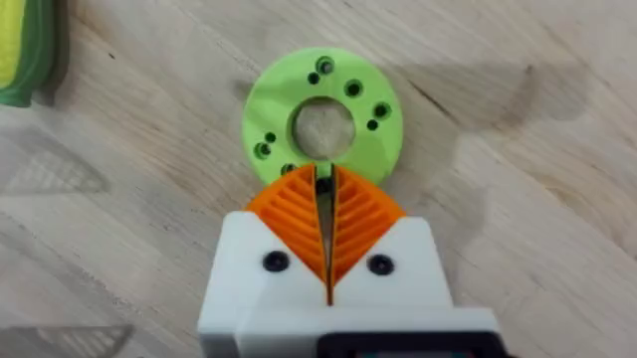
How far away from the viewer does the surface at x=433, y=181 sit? 8.7 inches
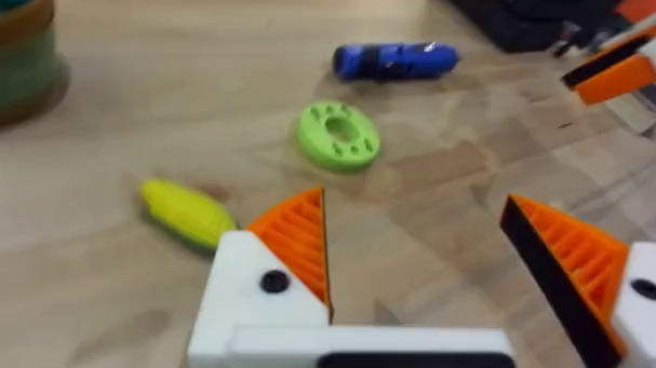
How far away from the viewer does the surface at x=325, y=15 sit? 23.3 inches
